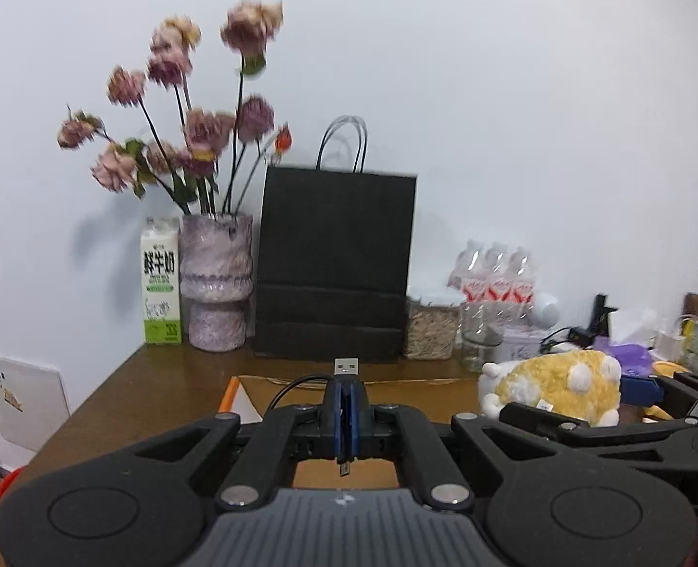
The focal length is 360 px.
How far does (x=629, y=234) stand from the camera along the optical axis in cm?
75.2

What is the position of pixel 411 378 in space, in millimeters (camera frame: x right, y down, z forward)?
(105, 157, 578)

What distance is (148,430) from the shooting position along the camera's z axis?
0.356 m

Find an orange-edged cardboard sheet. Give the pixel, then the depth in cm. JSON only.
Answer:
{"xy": [248, 403], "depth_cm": 37.6}

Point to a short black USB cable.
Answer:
(347, 367)

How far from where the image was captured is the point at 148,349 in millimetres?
575

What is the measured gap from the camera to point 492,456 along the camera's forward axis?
68mm

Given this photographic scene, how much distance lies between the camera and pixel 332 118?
25.63 inches

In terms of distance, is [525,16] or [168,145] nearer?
[168,145]

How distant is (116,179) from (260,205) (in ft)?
0.942

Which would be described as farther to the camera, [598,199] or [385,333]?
[598,199]

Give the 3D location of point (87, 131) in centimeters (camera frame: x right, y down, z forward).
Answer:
(-42.8, -25.9, 43.8)

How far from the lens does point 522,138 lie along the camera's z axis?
0.684 m

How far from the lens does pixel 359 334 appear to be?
616 mm

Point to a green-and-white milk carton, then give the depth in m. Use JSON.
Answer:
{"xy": [160, 283], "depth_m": 0.587}

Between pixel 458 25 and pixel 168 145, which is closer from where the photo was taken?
pixel 168 145

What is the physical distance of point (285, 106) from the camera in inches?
25.13

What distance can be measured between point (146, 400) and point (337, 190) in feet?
1.432

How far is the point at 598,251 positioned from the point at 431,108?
0.547 meters

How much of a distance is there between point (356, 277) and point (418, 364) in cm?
19.6
